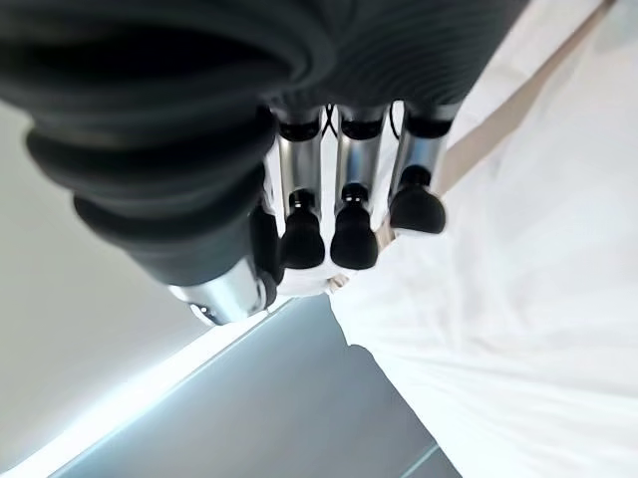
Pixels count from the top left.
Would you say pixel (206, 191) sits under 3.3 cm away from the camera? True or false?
False

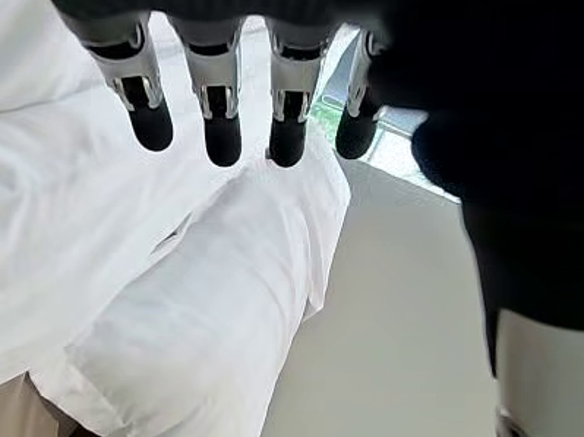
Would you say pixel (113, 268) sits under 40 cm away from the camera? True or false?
False

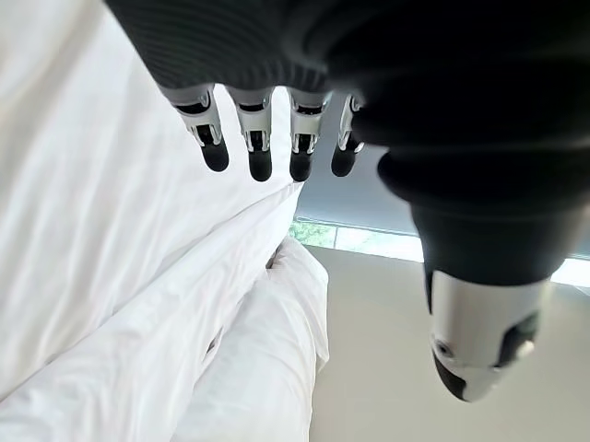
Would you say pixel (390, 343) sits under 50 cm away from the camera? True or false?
False

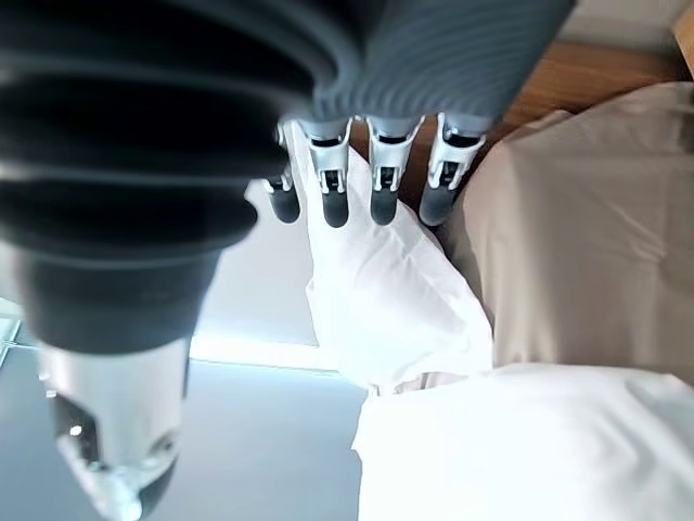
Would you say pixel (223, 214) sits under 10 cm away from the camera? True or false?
True

